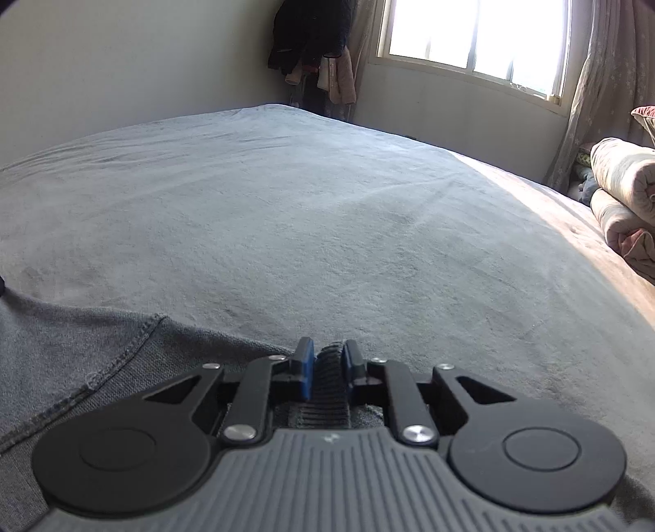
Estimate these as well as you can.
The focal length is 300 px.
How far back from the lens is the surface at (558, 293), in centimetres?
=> approximately 26.5 centimetres
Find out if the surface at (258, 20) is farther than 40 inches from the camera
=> yes
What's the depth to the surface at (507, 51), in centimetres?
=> approximately 144.9 centimetres
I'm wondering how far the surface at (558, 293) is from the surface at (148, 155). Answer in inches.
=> approximately 27.5 inches
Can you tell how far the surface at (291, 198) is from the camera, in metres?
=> approximately 0.368 metres
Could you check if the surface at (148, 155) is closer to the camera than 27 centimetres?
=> no
